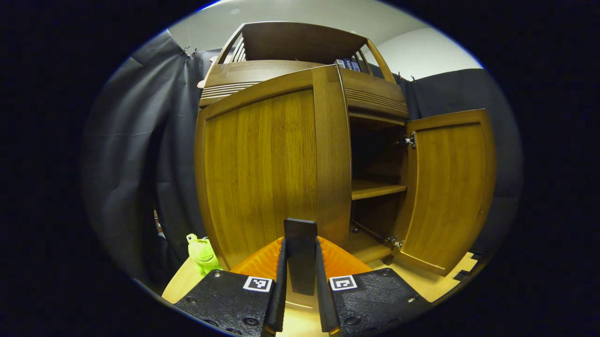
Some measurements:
How big is the depth gap between the point located at x=202, y=252 and the point at x=345, y=180 in metres? Leave out the unit.
Answer:
0.172
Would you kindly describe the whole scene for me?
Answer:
A brown wooden cabinet stands in the middle of a round fisheye view, with its right door open to show shelves inside. Dark sheets hang on either side of it. A black and orange gripper with square black-and-white markers reaches in from the bottom, and a bright green item sits at the lower left.
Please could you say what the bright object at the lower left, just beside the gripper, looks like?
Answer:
It looks like a lime-green bottle or similar container.
What's the z-distance of the point located at x=300, y=254 from the camera in metres? Leave out the unit.
Answer:
0.113
How far does the camera sit from the point at x=289, y=97 in metres? Leave out the unit.
Answer:
0.154
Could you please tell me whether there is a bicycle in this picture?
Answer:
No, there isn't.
